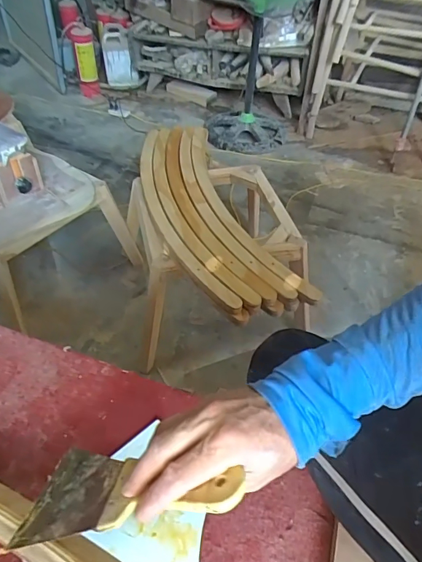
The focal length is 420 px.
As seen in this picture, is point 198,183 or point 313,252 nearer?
point 198,183

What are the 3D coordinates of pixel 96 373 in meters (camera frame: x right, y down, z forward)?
(-0.152, 0.122, 0.557)

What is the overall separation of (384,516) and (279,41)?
8.738 ft

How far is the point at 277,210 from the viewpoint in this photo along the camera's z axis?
132.3 cm

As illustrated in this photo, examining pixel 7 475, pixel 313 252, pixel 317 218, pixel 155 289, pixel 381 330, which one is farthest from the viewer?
pixel 317 218

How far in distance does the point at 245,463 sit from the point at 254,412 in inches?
1.43

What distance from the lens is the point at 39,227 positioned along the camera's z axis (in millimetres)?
1229

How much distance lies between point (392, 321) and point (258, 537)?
10.40 inches

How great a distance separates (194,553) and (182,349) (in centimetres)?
100.5

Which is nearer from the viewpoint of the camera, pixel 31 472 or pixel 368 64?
pixel 31 472

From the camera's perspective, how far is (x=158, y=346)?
55.39 inches

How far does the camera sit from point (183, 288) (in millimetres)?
1583

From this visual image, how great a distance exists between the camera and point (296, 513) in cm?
45.1

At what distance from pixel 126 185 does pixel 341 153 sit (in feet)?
4.161

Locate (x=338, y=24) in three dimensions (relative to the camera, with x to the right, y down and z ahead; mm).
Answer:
(680, -1366, 2250)

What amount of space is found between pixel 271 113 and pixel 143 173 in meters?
1.565

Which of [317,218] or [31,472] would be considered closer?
[31,472]

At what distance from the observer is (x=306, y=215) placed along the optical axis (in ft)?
6.680

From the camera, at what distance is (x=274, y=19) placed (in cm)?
231.4

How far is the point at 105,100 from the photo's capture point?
2681 millimetres

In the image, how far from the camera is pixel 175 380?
1.359 m

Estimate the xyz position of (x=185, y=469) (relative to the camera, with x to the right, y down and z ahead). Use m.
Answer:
(-0.018, 0.134, 0.302)

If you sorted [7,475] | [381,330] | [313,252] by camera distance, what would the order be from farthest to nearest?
[313,252], [7,475], [381,330]
